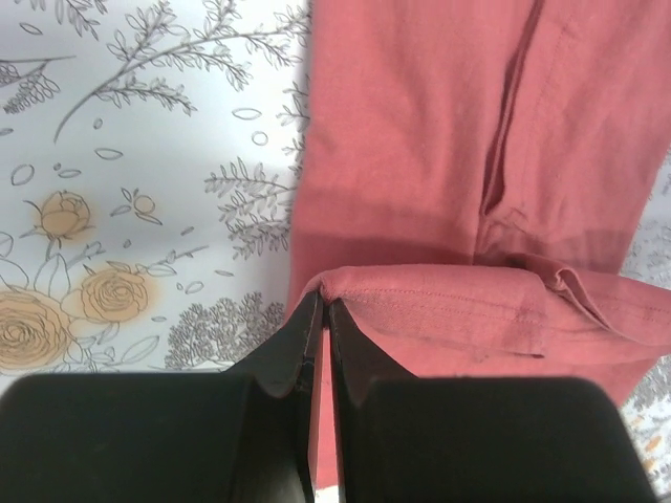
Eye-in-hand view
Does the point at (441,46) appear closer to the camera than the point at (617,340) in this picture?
Yes.

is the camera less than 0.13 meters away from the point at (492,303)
No.

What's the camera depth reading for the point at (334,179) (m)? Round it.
0.19

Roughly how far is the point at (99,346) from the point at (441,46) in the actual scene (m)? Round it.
0.20

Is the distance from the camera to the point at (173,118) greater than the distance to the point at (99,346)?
No.

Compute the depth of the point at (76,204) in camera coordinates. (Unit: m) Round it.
0.16

